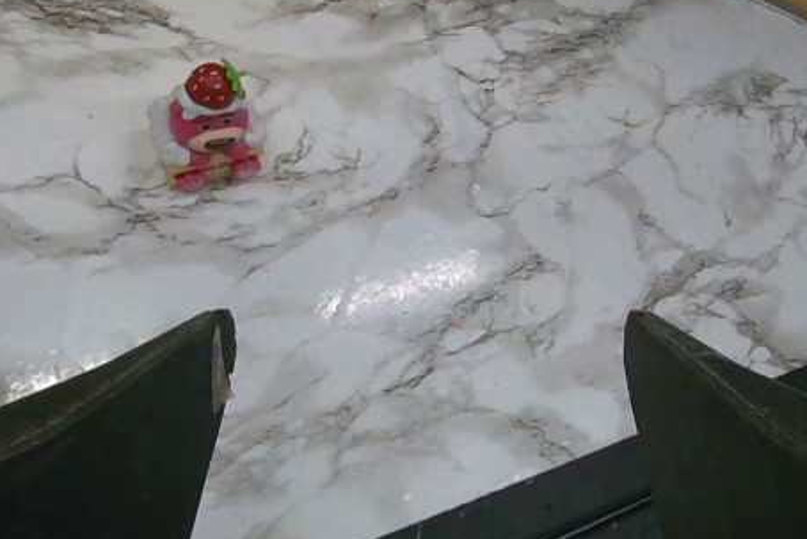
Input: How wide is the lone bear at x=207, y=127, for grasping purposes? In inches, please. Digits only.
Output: 1.9
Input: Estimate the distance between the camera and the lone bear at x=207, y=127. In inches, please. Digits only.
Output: 12.7
